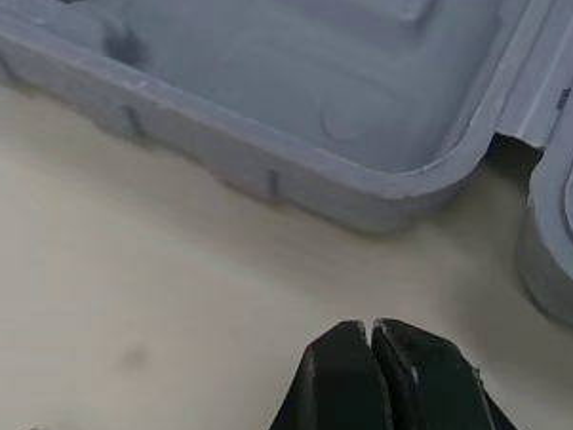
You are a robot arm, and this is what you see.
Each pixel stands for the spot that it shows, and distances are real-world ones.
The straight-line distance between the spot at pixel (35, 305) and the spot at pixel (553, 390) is 8 centimetres.
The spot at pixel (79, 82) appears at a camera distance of 12 centimetres.
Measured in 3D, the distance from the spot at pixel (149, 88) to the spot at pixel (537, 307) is 7 centimetres.
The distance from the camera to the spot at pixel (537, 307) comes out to 12 centimetres.
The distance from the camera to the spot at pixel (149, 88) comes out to 11 centimetres.
